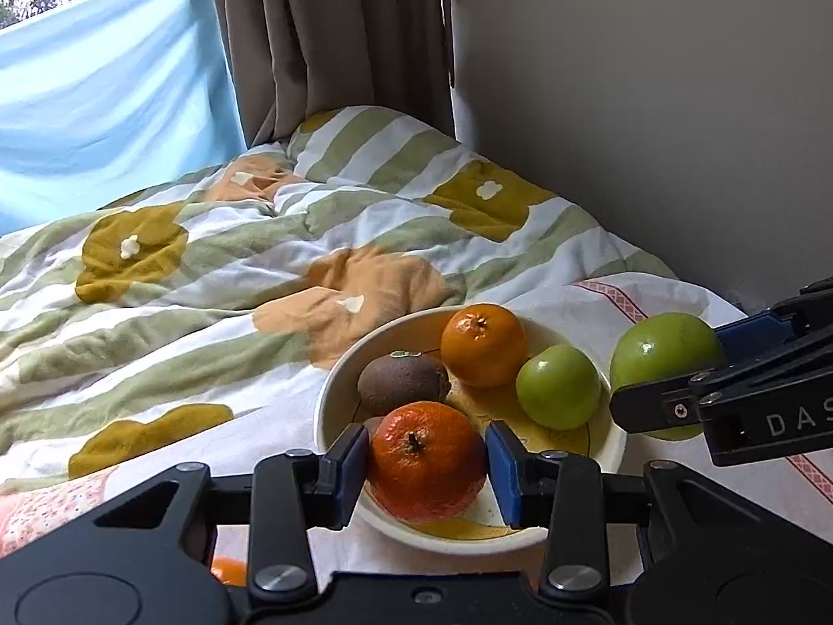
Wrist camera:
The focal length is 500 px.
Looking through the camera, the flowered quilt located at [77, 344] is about 636 mm away.
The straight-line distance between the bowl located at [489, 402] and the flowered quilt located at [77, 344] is 659 mm.
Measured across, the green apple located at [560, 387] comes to 52 mm.
